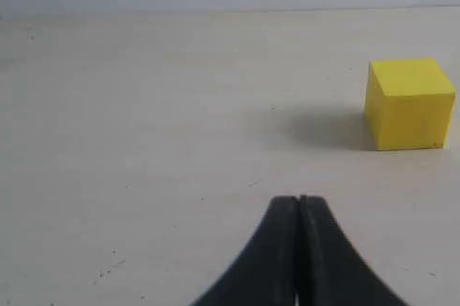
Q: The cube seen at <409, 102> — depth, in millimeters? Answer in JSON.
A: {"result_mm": 381}
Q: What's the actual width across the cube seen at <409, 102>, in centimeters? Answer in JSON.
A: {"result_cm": 8.5}
